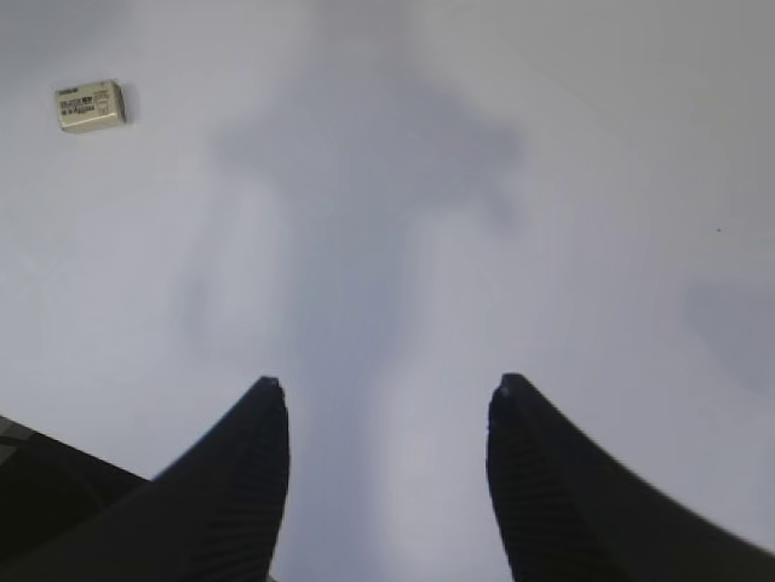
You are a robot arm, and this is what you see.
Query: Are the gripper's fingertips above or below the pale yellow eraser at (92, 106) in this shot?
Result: below
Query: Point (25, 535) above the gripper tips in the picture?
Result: no
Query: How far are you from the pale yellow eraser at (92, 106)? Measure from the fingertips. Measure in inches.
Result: 11.2 inches
